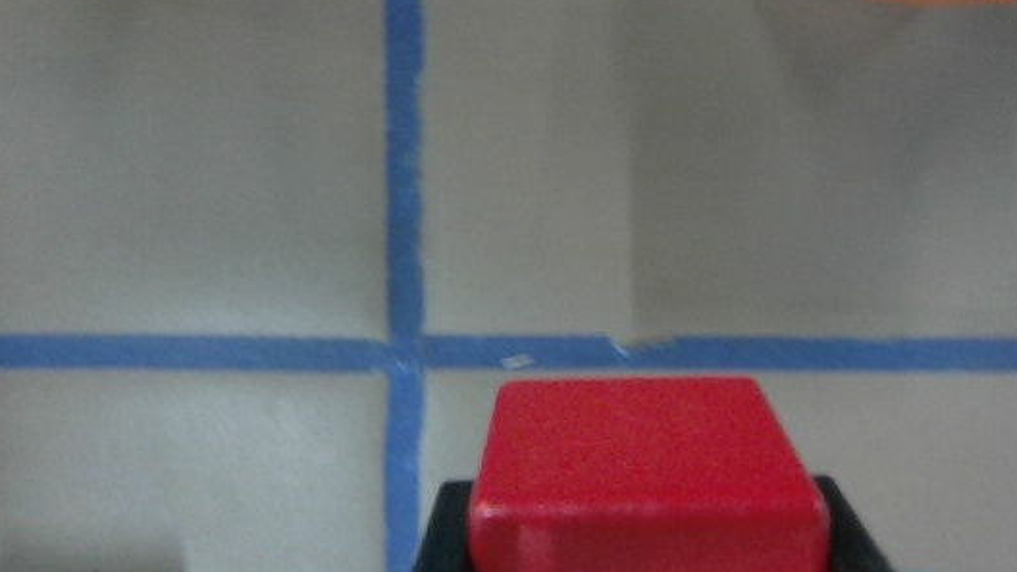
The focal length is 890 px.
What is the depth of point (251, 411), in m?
0.242
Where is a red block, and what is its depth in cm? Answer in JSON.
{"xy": [651, 522], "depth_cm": 12.3}
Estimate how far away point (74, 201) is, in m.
0.231
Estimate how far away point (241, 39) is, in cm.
22.3
